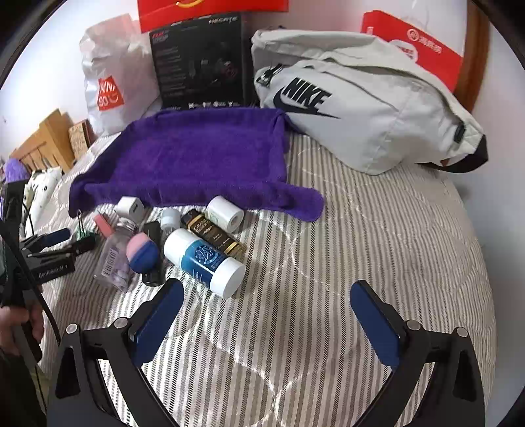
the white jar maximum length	4.1 centimetres
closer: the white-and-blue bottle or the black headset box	the white-and-blue bottle
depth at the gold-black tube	20.7 centimetres
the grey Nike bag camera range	21.8 centimetres
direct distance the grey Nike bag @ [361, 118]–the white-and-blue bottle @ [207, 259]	24.8 centimetres
